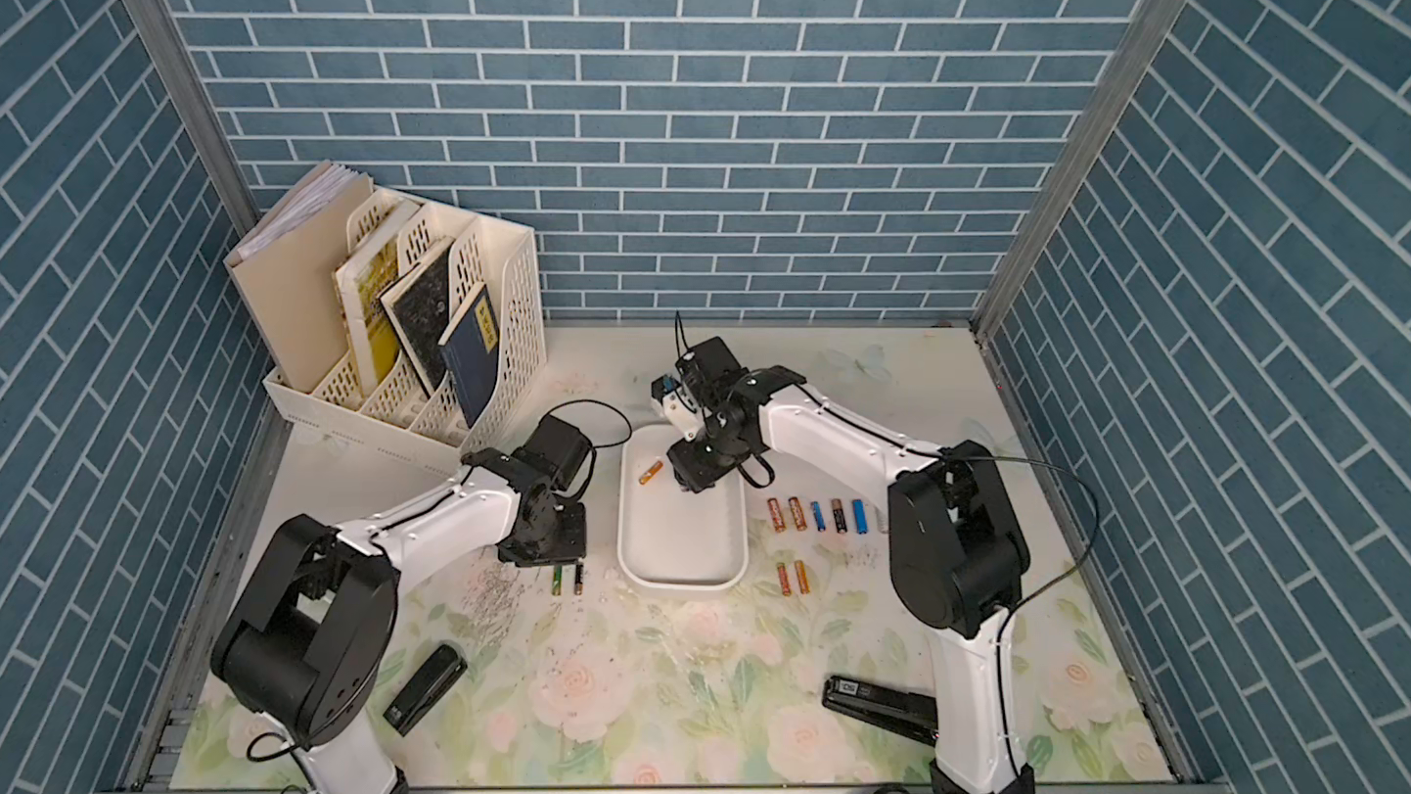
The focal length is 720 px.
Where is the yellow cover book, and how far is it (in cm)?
(359, 282), 91.6 cm
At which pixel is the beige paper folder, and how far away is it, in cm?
(282, 268), 90.4 cm
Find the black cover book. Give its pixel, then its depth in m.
(415, 308), 0.993 m
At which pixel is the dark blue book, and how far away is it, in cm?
(470, 354), 99.6 cm
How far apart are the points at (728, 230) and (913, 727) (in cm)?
71.9
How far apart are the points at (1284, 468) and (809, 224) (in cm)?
63.7
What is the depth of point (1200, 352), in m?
0.819
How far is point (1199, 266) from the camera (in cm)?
82.2
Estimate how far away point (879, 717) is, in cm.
82.0
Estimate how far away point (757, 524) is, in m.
0.998
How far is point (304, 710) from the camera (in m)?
0.456
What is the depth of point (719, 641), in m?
0.889
